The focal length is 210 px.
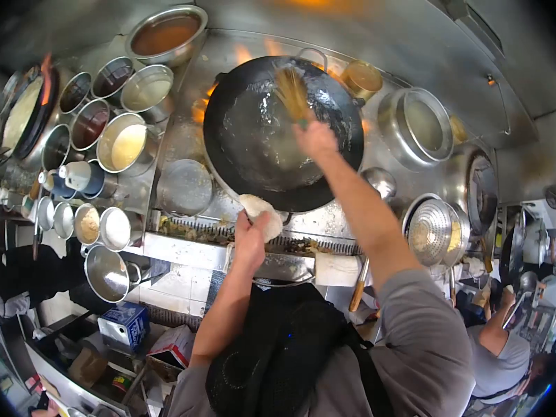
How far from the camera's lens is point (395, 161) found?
0.80m

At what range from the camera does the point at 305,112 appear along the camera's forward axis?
20.71 inches

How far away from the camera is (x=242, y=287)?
0.39m

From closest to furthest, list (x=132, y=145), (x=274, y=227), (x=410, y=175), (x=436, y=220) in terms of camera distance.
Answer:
(x=274, y=227) → (x=132, y=145) → (x=436, y=220) → (x=410, y=175)

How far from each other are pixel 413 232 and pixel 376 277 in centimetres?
53.7

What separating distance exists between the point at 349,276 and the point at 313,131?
17.88 inches

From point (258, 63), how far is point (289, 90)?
0.405 feet

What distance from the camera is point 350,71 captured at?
0.63 m

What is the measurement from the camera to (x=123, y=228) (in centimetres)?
46.7

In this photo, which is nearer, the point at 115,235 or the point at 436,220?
the point at 115,235

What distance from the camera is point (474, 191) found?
2.356ft

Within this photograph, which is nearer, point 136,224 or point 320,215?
point 136,224

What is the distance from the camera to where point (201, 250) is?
0.59 metres

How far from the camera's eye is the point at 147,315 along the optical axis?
1.22 meters

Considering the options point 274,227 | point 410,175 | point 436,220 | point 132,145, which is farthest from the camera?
point 410,175

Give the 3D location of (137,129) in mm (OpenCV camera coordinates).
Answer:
(-467, -262, 567)

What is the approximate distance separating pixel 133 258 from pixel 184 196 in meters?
0.51

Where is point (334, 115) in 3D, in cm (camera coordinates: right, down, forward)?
(17.6, -28.8, 60.2)

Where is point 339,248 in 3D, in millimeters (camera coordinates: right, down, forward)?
(217, 143, 729)

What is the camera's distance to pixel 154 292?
1.22 metres

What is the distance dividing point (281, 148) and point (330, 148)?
209 millimetres

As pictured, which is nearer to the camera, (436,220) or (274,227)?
(274,227)

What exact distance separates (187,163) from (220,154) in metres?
0.20
